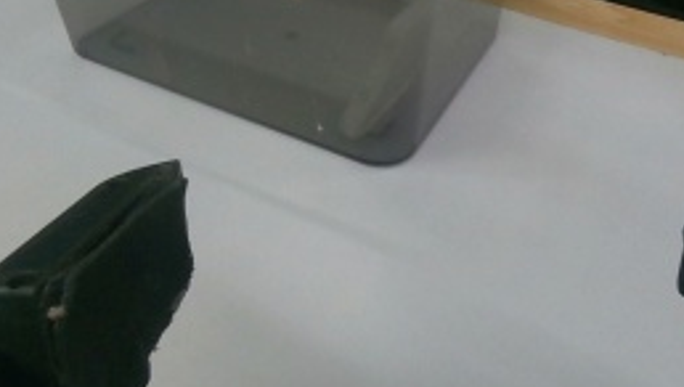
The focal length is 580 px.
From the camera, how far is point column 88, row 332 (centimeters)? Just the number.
6.7

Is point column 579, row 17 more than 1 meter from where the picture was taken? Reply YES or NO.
NO

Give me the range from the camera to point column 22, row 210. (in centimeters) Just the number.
26.1

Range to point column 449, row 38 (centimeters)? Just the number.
26.1

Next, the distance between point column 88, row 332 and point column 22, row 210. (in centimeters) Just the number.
22.3

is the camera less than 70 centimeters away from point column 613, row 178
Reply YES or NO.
YES

